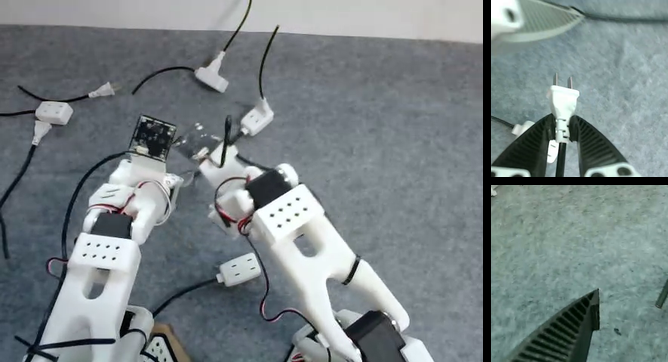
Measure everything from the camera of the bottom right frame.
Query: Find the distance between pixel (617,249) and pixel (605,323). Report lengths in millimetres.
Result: 62 millimetres
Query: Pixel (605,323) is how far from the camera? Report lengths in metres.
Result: 0.197 metres
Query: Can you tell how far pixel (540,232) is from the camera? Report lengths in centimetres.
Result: 24.1 centimetres
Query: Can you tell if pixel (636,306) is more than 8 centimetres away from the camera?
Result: yep
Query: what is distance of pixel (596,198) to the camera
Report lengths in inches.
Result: 9.2 inches
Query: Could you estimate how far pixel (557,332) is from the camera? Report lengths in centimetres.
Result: 9.8 centimetres
